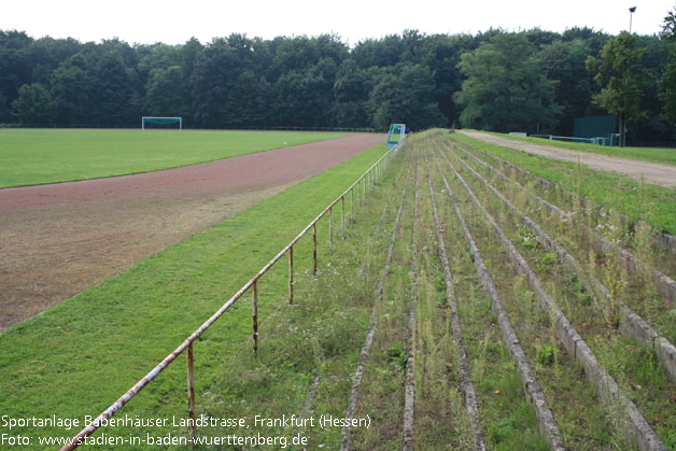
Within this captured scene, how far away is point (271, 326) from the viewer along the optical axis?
6.93 m

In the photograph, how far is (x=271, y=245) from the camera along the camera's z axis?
11.3 metres

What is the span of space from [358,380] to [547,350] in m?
2.01

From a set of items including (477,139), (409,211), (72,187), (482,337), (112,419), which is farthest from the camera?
(477,139)

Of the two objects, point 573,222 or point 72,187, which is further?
point 72,187

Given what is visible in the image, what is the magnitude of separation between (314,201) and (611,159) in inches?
455

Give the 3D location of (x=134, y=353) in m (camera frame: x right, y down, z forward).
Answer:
(-2.54, 1.59, 6.14)

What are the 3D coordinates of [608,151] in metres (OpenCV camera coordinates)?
(12.88, -3.53, 23.54)

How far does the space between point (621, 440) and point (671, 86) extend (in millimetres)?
40366

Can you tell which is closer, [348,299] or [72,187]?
[348,299]

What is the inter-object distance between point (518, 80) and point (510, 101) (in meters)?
3.14

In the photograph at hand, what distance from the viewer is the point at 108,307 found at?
7.57m

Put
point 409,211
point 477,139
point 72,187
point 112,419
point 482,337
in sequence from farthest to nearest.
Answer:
point 477,139, point 72,187, point 409,211, point 482,337, point 112,419

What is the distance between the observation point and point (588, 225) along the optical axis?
27.1 feet

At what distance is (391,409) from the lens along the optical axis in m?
4.88

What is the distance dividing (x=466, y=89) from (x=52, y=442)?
75.0 m

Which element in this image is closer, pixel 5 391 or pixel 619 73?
pixel 5 391

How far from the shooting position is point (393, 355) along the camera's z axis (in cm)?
598

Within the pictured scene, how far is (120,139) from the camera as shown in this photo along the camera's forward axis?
51145 millimetres

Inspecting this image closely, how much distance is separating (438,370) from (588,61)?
55.5 m

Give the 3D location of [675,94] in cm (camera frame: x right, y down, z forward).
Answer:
(2357, -917, 3458)

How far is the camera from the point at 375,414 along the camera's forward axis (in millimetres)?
4806

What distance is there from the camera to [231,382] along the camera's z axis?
5516 millimetres
